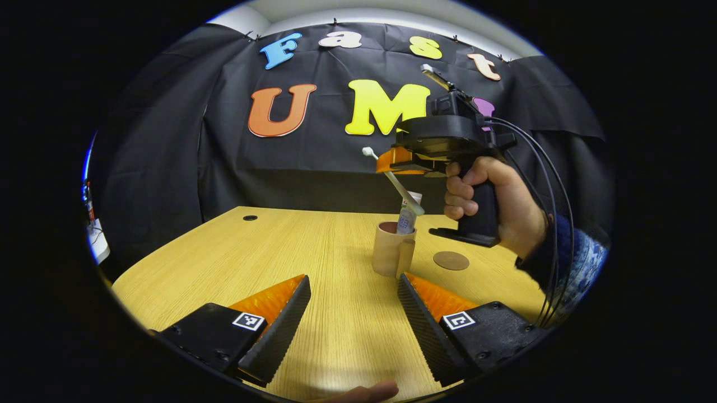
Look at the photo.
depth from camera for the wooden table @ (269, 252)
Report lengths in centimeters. The camera is 33.5 centimeters from the wooden table @ (269, 252).
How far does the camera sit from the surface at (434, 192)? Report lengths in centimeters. I'd say 70.4 centimeters.
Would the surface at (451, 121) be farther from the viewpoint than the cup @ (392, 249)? No
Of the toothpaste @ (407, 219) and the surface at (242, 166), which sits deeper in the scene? The surface at (242, 166) is the farther one.
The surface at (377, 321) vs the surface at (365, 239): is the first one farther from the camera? No
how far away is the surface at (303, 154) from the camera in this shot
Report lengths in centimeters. 63.2 centimeters or so.
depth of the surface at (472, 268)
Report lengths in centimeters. I'd estimate 30.2 centimeters.
